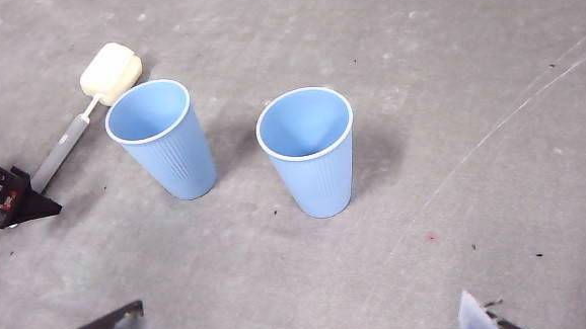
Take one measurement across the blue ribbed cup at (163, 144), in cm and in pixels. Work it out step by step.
Actual size: about 7.1 cm
Endpoints: (143, 166), (194, 112)
Size in pixels = sqrt((194 - 143)^2 + (166 - 112)^2) = 74 px
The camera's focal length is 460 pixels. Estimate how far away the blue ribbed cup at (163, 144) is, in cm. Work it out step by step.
Depth = focal length * actual size / size in pixels = 460 * 7.1 / 74 = 44.1 cm
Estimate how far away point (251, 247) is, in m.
0.45
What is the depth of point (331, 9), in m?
0.63
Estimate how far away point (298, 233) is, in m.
0.45
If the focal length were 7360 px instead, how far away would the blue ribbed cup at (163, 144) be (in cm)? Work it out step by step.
Depth = focal length * actual size / size in pixels = 7360 * 7.1 / 74 = 706.2 cm
